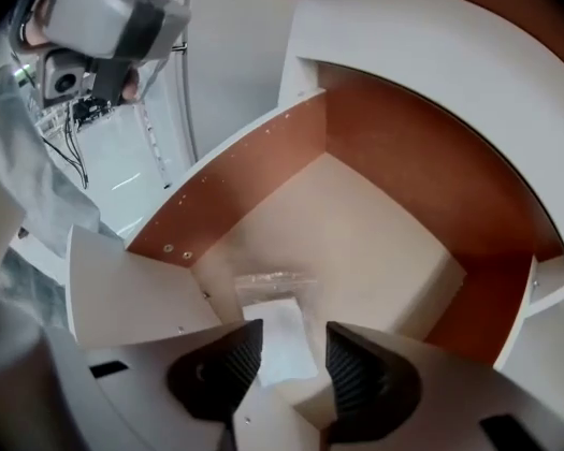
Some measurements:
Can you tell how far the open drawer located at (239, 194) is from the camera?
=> That's 17.8 cm.
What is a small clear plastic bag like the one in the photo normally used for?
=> Holding small items
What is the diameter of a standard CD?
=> 12 centimetres
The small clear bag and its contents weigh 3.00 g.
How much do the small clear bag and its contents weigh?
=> The small clear bag and its contents weigh 3.00 g.
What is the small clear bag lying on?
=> It is lying on the pale bottom of an open drawer.
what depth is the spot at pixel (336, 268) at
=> I'd estimate 17.1 cm.
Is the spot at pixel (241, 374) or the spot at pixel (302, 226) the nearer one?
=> That's the spot at pixel (241, 374).
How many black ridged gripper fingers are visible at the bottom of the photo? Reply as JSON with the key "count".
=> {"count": 2}
